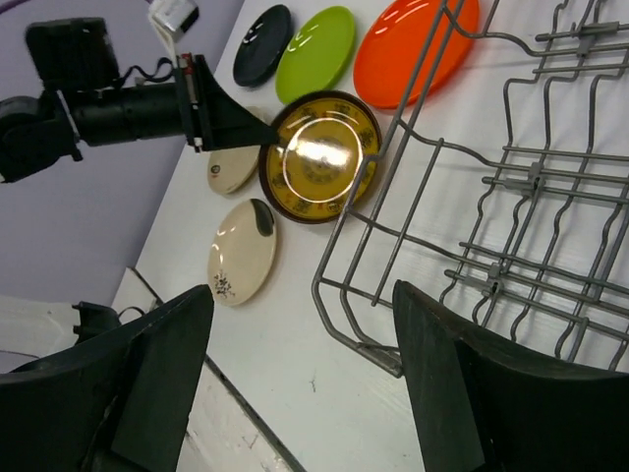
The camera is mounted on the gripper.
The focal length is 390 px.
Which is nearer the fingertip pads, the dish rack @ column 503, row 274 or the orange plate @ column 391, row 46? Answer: The dish rack.
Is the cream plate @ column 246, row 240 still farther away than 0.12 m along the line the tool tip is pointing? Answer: Yes.
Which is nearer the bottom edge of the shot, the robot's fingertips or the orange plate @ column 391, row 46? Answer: The robot's fingertips.
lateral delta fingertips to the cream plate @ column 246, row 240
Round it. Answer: 0.09 m left.
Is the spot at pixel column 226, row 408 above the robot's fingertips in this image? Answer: No.
